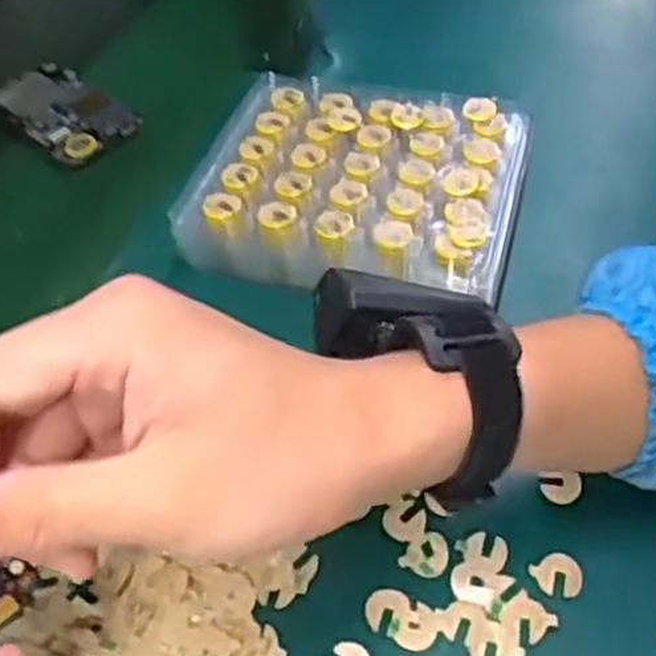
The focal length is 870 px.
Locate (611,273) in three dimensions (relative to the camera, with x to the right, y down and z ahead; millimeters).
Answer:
(117, -23, 353)

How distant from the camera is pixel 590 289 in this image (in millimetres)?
361

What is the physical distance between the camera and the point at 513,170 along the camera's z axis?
1.560 feet

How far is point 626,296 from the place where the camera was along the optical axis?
0.337 metres

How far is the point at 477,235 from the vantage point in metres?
0.427

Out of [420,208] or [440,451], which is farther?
[420,208]

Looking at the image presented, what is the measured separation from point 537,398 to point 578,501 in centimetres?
9.6

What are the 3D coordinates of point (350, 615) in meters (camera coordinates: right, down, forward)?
(0.009, 0.109, 0.357)

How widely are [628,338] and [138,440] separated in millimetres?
177

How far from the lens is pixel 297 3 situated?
0.546 meters

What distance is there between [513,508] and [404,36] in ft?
1.452

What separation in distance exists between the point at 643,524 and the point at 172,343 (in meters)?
0.226

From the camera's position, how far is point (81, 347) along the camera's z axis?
0.245m

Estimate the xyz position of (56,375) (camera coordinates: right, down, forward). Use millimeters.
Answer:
(-74, 12, 246)

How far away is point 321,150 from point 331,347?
0.583ft

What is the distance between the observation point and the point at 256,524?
253 mm

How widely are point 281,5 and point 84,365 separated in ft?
1.241

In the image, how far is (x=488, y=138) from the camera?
0.482 meters

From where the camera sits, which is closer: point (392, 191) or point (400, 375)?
point (400, 375)

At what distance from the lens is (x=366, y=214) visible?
0.449 metres
